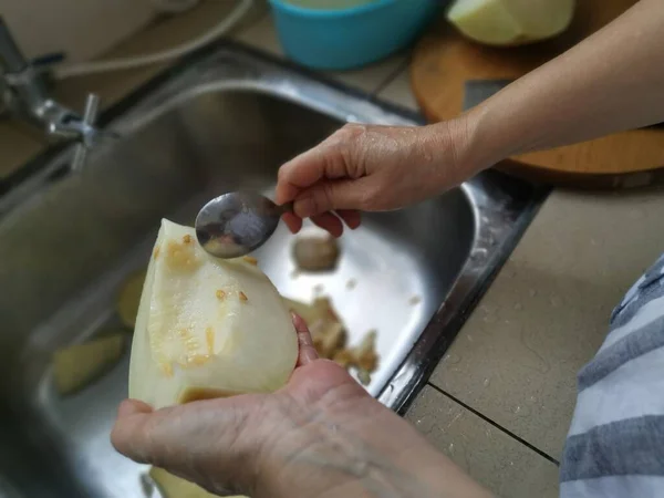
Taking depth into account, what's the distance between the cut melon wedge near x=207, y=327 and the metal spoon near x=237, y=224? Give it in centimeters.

Somewhere around 9.1 centimeters.

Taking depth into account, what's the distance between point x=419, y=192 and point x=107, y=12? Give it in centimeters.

Somewhere around 41.8 centimeters.

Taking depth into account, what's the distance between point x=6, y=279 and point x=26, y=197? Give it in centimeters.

Somewhere around 7.3 centimeters.

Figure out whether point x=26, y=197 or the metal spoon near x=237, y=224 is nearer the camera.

The metal spoon near x=237, y=224 is closer.

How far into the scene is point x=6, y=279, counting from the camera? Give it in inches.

I'd say 31.1 inches.

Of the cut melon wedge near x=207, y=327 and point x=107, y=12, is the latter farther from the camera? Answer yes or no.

yes

